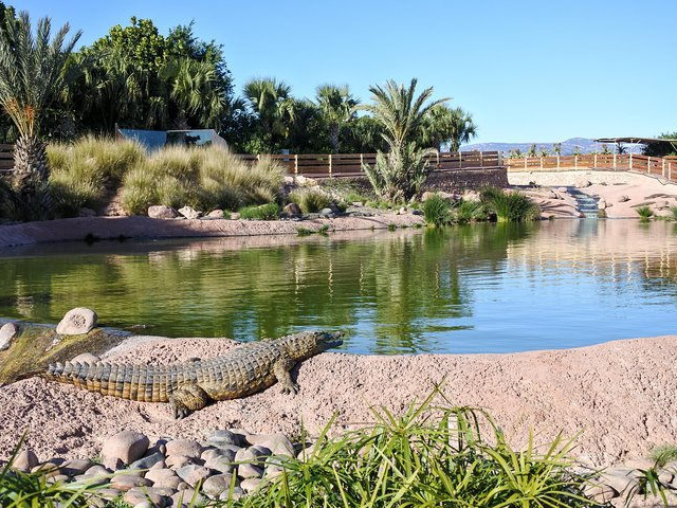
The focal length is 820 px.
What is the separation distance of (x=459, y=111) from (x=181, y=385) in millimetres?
52160

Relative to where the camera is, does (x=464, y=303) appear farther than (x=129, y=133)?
No

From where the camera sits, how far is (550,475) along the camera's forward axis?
115 inches

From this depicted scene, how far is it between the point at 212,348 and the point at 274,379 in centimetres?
100

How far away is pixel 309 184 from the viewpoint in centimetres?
3289

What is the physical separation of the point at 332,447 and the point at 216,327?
20.7ft

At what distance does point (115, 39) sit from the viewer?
136 feet

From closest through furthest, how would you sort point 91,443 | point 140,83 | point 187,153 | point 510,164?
point 91,443, point 187,153, point 140,83, point 510,164

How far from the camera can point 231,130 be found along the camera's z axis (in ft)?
136

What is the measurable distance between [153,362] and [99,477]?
15.4 ft

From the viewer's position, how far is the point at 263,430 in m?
5.70

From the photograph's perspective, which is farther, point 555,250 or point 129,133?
point 129,133

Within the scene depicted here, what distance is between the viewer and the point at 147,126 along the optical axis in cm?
3691

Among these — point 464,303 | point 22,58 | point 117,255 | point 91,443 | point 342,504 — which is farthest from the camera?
point 22,58

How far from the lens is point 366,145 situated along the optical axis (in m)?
46.6

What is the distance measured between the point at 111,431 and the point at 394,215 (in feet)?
71.0

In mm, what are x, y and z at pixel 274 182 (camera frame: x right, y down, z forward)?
(-2304, -2571, 29329)

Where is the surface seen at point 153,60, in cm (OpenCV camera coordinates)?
(-938, -981, 4131)

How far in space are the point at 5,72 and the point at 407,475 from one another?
21.8m

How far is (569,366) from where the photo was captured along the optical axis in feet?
19.7

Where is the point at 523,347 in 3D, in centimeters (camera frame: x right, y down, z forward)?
(176, 89, 782)

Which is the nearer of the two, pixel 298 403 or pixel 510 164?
pixel 298 403

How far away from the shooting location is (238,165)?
28.9 meters
